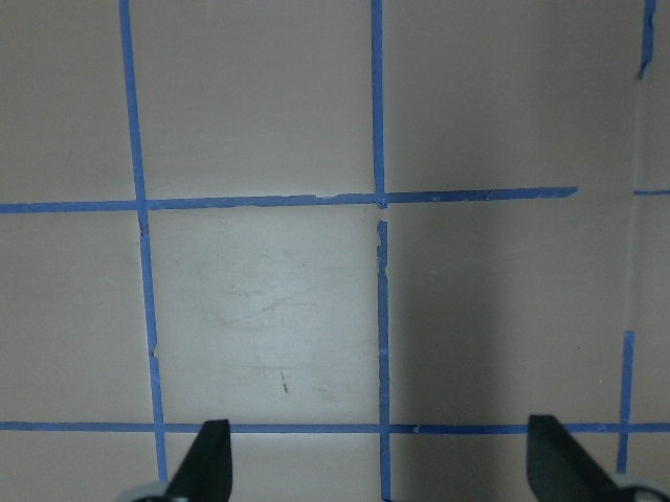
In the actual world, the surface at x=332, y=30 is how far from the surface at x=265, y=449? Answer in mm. 425mm
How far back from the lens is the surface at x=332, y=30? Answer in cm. 45cm
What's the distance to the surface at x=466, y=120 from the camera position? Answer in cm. 45cm
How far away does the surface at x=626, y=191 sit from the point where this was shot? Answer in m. 0.45m
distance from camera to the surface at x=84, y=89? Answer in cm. 47cm
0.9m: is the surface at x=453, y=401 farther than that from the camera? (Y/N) N
